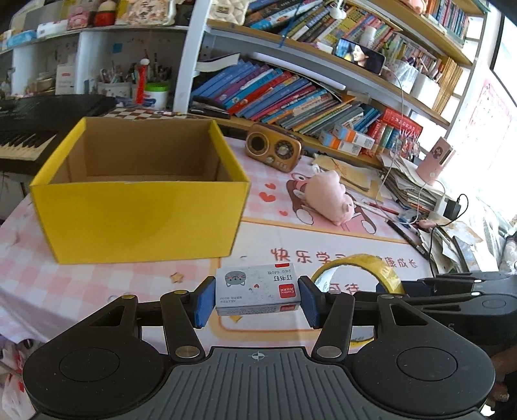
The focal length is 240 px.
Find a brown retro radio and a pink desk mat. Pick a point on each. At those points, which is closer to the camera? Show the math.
Brown retro radio: pixel (274, 147), depth ~ 55.0 cm
Pink desk mat: pixel (323, 239), depth ~ 41.5 cm
Depths: 41.5 < 55.0
Closer: pink desk mat
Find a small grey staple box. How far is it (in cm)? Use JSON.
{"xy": [257, 289], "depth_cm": 12.8}
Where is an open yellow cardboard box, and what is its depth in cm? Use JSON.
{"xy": [139, 219], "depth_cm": 23.0}
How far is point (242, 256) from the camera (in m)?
0.334
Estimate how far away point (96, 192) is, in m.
0.190
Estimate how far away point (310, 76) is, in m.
0.636
